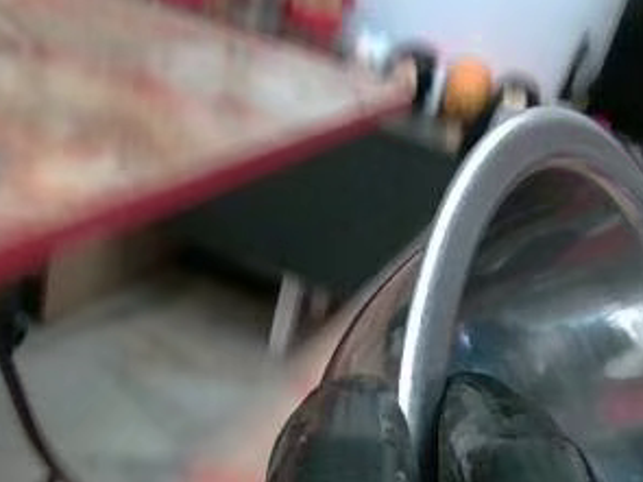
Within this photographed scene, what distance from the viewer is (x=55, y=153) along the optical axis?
53.3 centimetres

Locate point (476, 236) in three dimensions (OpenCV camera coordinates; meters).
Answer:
(0.019, 0.000, 0.107)

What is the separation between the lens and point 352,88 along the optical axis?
0.971 metres

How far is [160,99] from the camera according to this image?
71.4cm

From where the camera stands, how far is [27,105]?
0.606 m

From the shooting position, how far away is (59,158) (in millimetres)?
527

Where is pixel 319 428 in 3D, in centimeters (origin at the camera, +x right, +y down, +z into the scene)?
(0.0, 1.7, 7.7)

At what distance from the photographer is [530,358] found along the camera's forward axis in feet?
0.575

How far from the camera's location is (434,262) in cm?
10.0

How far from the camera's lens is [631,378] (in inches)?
7.09

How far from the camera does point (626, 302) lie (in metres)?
0.178

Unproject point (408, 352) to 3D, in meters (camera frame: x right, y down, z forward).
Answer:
(0.009, 0.012, 0.094)
